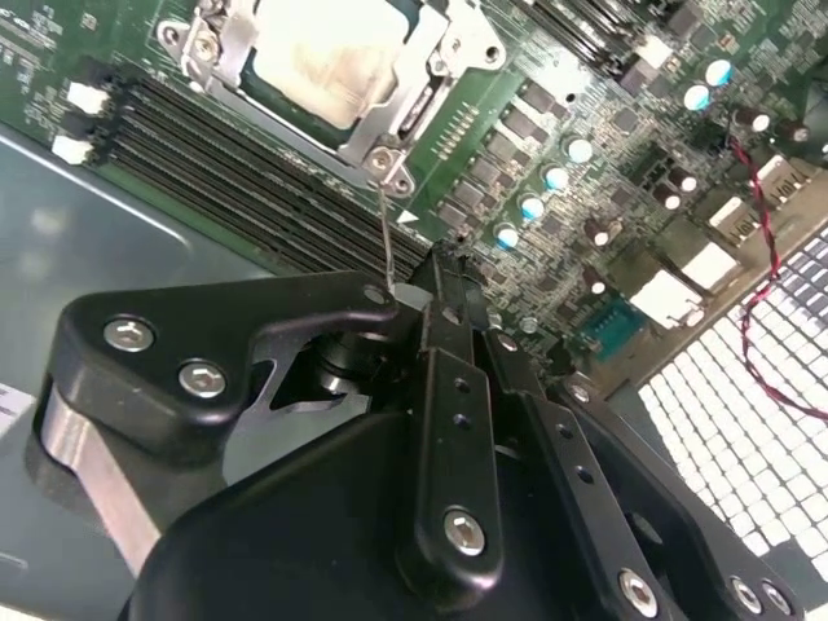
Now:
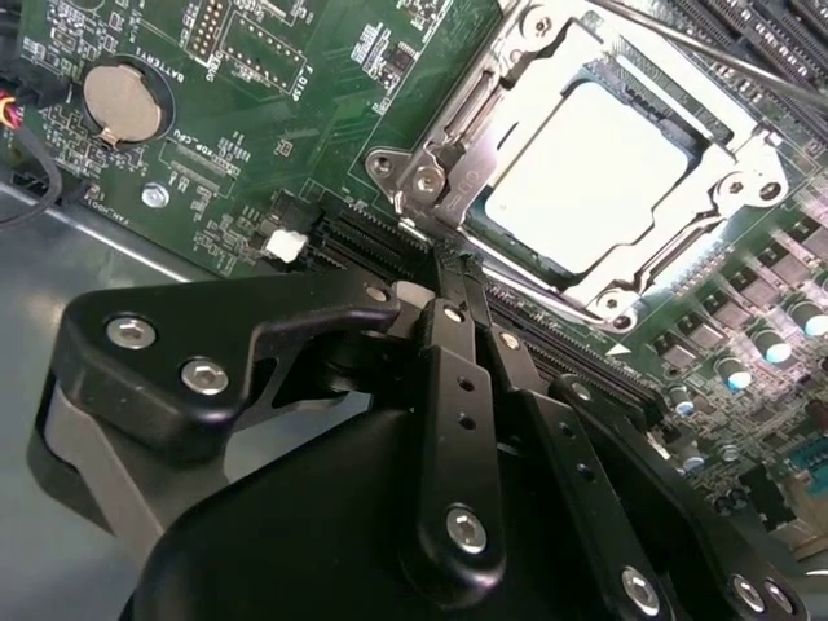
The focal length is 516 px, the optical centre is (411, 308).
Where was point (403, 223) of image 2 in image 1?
[195, 89]
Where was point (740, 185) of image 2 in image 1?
[458, 43]
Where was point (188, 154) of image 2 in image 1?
[8, 27]
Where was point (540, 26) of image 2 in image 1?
out of view
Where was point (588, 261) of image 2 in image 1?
[350, 118]
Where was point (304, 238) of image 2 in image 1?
[102, 92]
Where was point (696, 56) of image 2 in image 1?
out of view
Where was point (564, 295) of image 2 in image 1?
[341, 156]
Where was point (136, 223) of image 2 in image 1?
out of view
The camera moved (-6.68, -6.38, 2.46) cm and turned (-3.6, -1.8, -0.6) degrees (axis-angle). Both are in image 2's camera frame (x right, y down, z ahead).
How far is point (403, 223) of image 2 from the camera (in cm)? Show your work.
Match in image 1: (195, 89)
Lens distortion: small
With the camera's turn undone = (195, 89) rotated by (3.6, 1.8, 0.6) degrees = (210, 50)
Shift in x = 210 − 403 = -193 px
Pixels from centre = 210 − 411 = -201 px
Depth = (focal length × move right − pixels from centre × move ahead) ÷ shift = (516 × (-6.68) − (-201) × 2.46) ÷ (-193) = (-3446.88 − (-494.46)) ÷ (-193) = -2952.42 ÷ (-193) = 15.3 cm
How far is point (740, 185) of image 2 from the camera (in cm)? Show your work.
Match in image 1: (458, 43)
Lens distortion: small
With the camera's turn undone = (458, 43) rotated by (3.6, 1.8, 0.6) degrees = (479, 0)
Shift in x = 479 − 740 = -261 px
Pixels from centre = 479 − 411 = 68 px
Depth = (focal length × move right − pixels from centre × move ahead) ÷ shift = (516 × (-6.68) − 68 × 2.46) ÷ (-261) = (-3446.88 − 167.28) ÷ (-261) = -3614.16 ÷ (-261) = 13.8 cm
